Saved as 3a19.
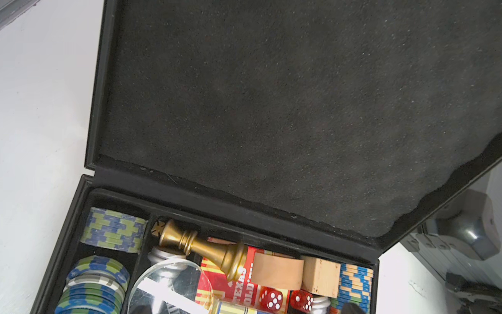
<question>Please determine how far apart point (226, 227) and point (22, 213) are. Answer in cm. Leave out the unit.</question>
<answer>17.7</answer>
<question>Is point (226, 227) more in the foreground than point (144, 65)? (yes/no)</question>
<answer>No.</answer>
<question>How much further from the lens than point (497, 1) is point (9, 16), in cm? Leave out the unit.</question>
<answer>8.0</answer>
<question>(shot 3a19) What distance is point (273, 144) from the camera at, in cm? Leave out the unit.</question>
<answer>20.4</answer>
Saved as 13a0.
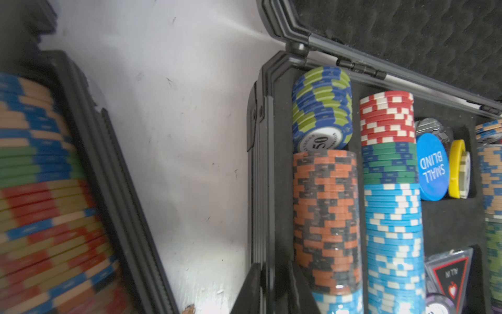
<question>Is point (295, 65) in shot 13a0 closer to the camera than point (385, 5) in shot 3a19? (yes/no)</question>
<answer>Yes.</answer>
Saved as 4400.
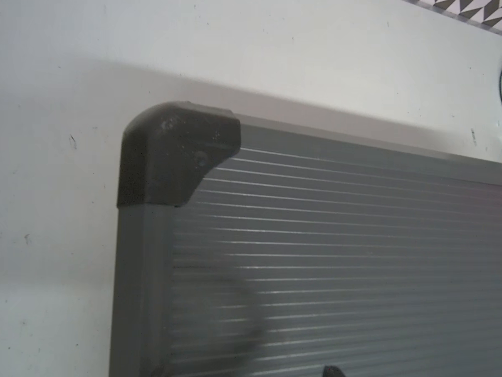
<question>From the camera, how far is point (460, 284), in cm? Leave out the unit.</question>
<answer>16.4</answer>
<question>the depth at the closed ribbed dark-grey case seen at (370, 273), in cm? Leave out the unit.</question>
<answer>14.1</answer>
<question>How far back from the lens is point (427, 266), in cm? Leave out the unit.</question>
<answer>15.7</answer>
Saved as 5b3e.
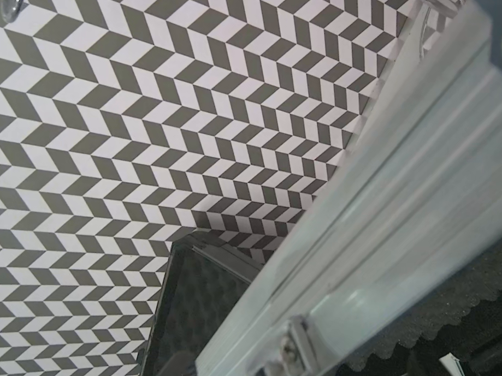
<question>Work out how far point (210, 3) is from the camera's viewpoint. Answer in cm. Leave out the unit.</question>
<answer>35.9</answer>
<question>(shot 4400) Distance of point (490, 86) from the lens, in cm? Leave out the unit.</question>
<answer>43.3</answer>
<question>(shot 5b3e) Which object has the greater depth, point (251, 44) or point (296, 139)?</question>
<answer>point (296, 139)</answer>
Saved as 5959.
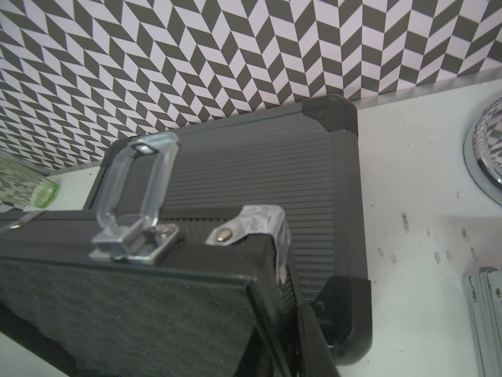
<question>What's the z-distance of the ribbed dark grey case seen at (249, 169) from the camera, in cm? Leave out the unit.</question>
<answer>22.1</answer>
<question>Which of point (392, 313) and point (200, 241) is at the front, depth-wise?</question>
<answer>point (200, 241)</answer>
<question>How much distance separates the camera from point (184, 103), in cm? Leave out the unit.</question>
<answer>37.0</answer>
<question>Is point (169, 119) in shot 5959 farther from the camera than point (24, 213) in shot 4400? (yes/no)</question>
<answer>Yes.</answer>
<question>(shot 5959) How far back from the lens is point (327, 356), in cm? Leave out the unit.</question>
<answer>6.0</answer>
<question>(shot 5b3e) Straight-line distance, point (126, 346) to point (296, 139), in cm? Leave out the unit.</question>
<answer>38.5</answer>
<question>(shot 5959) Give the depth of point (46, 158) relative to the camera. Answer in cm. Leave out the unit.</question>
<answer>53.9</answer>
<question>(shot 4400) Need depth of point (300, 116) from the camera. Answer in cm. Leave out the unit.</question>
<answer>27.5</answer>
